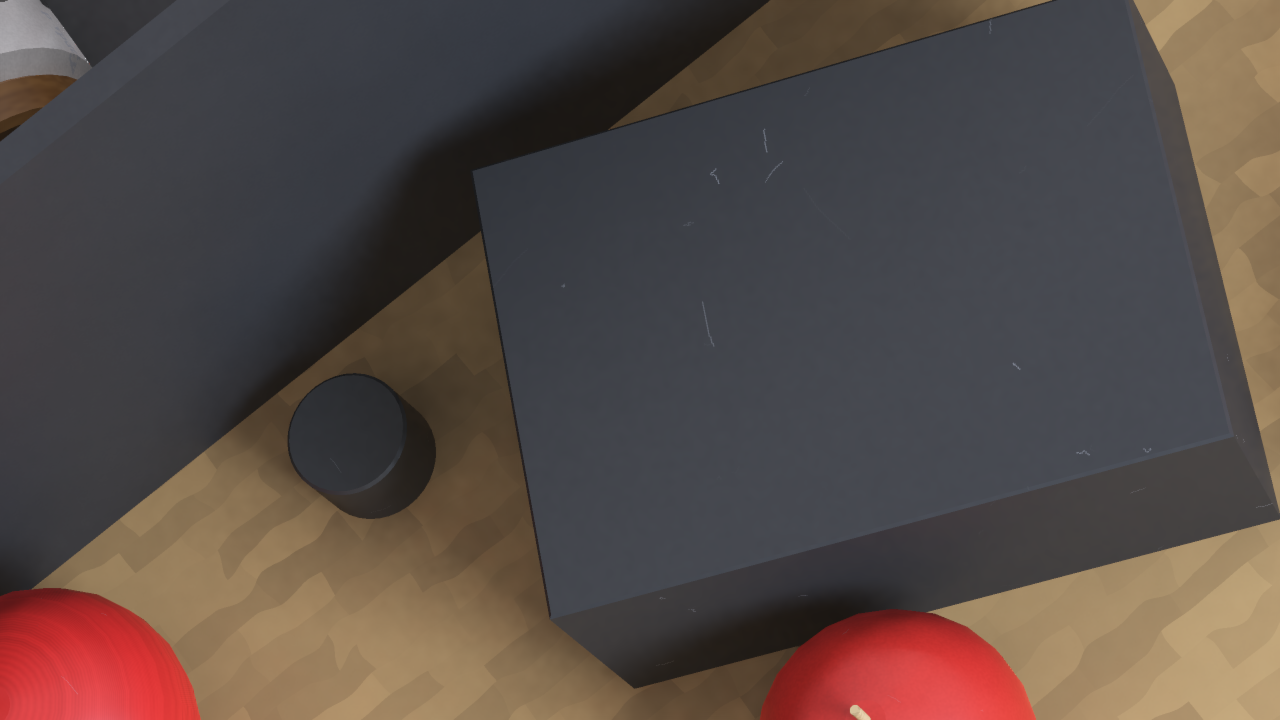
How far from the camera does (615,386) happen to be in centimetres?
106.0

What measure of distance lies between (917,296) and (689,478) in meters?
0.070

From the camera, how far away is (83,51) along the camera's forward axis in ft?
3.990

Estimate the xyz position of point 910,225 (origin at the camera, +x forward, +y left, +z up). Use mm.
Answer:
(1051, -66, 33)

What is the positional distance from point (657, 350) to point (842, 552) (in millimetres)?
69

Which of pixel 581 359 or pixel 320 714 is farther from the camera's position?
pixel 320 714

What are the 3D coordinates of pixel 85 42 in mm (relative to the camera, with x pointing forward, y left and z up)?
(1217, 156, 89)

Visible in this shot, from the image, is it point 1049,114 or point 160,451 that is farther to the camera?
point 160,451

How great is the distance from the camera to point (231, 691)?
3.757 ft

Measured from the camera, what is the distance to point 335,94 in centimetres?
107.0

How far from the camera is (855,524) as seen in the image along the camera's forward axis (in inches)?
40.59

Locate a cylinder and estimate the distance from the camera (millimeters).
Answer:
(361, 446), 1129 millimeters

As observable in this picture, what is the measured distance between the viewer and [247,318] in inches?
44.44

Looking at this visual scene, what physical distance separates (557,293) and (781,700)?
11.7cm

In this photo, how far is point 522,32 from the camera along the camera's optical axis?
1.100 m

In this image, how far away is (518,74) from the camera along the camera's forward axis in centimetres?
111.4

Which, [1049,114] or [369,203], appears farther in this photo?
[369,203]

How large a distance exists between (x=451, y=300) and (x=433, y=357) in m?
0.016
